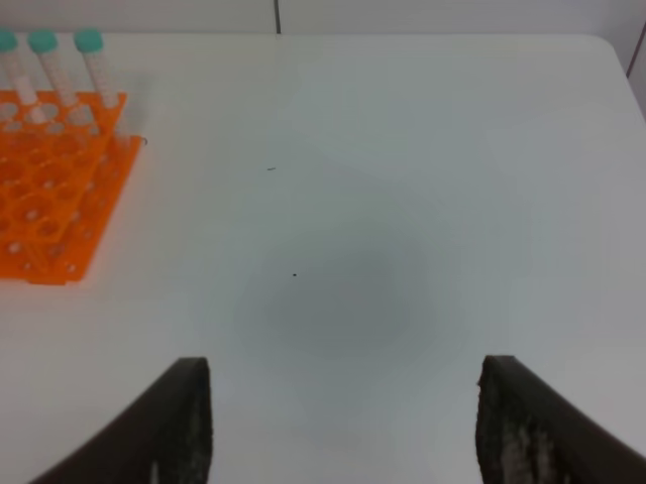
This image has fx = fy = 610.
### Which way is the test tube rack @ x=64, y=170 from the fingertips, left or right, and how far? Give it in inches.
Should be 7.3 inches left.

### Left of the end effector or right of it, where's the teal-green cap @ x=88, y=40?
That's left.

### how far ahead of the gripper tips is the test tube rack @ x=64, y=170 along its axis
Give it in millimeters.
351 millimeters forward.

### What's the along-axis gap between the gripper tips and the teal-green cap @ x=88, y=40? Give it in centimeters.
Something like 40.3 centimeters.

